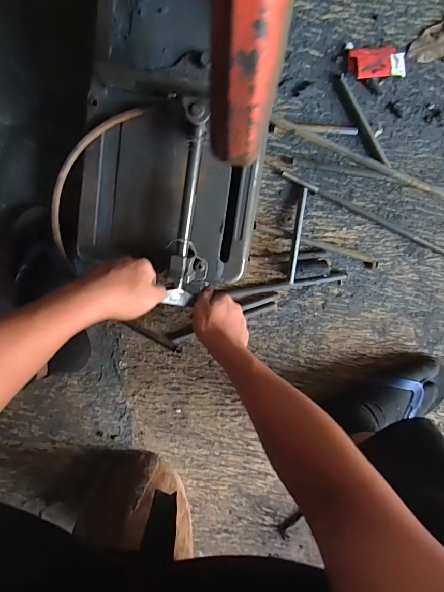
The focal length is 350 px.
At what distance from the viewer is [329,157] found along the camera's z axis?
550 mm

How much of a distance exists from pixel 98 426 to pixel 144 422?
0.274ft

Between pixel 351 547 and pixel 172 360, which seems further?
pixel 172 360

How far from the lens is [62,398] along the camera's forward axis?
62.3cm

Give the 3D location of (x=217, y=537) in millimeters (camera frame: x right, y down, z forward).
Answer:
(-9, 461, 659)

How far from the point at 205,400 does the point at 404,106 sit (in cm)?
57.9

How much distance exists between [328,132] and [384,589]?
54.5 centimetres

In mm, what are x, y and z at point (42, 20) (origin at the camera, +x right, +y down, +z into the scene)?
(-252, -386, 486)

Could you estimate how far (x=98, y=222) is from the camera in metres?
0.51

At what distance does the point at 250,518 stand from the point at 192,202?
0.59 m

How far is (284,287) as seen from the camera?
582 mm

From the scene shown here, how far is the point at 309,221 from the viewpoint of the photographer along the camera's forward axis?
1.851 ft

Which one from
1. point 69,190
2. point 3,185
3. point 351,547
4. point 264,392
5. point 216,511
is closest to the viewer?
point 351,547

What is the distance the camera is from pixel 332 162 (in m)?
0.55

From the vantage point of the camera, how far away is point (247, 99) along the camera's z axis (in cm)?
15.3

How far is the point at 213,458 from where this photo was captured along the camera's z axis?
2.088 feet

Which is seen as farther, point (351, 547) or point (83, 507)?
point (83, 507)

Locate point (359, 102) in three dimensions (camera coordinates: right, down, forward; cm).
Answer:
(21.4, -30.1, 53.8)

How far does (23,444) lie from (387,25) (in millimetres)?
920

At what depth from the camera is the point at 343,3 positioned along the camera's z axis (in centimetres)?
51.8

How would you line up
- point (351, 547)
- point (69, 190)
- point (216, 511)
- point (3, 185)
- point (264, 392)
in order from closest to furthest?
point (351, 547), point (264, 392), point (69, 190), point (3, 185), point (216, 511)

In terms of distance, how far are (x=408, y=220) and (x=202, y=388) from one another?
444mm

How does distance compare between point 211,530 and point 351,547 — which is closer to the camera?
point 351,547
